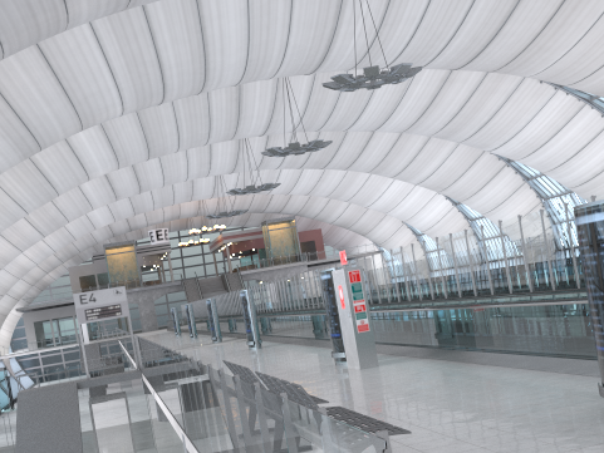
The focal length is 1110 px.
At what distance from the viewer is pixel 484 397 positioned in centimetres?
1252

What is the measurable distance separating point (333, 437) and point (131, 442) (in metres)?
58.1

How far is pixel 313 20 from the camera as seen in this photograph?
4805 centimetres

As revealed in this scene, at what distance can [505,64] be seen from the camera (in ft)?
180

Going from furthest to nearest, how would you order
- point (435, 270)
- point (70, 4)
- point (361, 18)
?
point (361, 18) > point (70, 4) > point (435, 270)

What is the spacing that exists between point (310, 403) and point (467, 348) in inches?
401

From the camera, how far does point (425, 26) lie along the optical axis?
5007 cm

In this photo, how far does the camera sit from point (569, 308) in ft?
43.8

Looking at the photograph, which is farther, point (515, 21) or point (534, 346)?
point (515, 21)

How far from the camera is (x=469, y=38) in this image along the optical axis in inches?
2021

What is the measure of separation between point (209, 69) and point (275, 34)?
3.51 m

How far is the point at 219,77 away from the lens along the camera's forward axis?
51.1 metres

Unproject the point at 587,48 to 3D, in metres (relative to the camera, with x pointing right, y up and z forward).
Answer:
(13.40, 8.37, 52.16)

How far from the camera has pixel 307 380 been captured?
19.1 meters

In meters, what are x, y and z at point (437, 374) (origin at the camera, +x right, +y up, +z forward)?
(2.00, -2.18, 16.20)

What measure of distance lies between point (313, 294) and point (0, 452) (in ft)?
70.7

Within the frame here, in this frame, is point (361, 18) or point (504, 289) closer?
point (504, 289)

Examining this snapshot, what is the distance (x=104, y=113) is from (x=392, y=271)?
26.4m

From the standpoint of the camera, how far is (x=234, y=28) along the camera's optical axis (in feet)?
154

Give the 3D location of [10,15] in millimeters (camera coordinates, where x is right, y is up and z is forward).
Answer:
(-7811, 5652, 30808)

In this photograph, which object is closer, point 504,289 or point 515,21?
point 504,289

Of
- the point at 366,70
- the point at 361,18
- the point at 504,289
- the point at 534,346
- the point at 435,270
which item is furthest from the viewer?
the point at 361,18

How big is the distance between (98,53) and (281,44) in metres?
8.25
